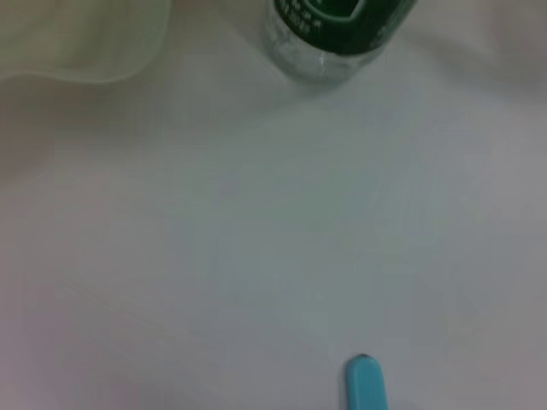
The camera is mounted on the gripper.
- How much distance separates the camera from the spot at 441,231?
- 24.4 cm.
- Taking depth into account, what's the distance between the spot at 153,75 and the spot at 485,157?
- 16.4 cm.
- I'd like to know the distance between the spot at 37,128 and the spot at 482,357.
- 21.5 cm.
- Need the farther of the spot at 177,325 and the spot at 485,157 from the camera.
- The spot at 485,157.
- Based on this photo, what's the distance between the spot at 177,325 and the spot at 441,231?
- 12.7 cm.
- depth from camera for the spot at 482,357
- 23.1 cm.
